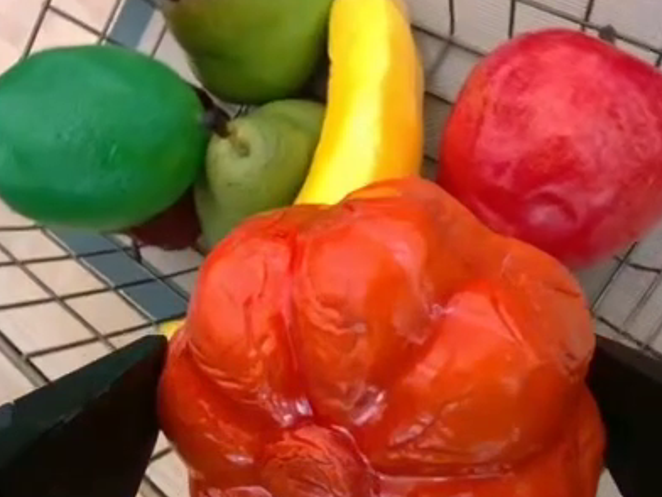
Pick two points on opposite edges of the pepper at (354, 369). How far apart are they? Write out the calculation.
Actual size ≈ 7.0 cm
Endpoints: (164, 369), (588, 369)
Apparent size = 588 - 164 = 424 px
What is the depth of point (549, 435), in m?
0.081
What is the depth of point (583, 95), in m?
0.160
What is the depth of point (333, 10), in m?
0.236
